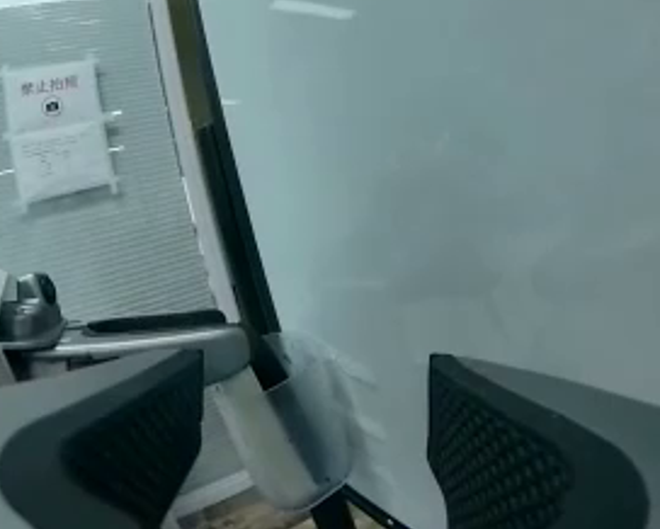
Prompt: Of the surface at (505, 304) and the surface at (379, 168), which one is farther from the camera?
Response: The surface at (379, 168)

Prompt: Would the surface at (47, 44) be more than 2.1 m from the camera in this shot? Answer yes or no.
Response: No

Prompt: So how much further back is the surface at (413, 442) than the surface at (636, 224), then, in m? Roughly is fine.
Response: 0.12 m

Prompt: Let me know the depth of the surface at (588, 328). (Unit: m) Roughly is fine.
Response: 0.10 m

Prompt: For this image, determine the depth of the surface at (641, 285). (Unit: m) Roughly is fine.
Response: 0.09 m

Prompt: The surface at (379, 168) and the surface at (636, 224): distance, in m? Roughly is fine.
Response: 0.10 m

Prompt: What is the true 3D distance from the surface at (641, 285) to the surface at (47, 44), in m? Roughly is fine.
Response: 1.51 m

